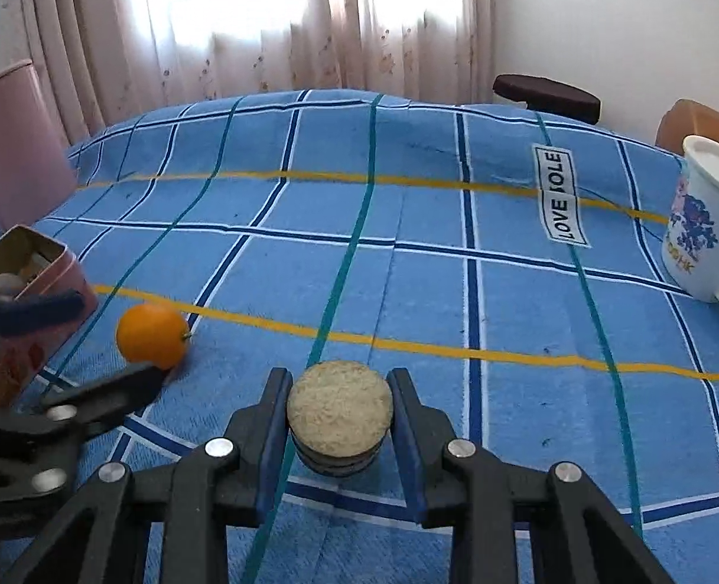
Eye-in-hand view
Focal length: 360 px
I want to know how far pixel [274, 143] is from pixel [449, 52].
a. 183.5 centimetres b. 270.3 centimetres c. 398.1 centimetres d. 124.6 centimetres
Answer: a.
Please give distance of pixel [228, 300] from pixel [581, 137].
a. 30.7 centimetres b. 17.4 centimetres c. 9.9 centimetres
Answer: a.
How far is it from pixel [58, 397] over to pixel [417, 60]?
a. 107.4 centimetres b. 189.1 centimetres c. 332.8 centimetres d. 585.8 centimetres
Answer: b.
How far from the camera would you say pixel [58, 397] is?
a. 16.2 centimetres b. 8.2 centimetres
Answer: b.
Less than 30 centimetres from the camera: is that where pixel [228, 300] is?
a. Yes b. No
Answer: a.
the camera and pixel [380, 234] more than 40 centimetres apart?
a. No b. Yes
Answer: a.
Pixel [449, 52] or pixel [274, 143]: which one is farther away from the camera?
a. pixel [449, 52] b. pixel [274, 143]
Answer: a.
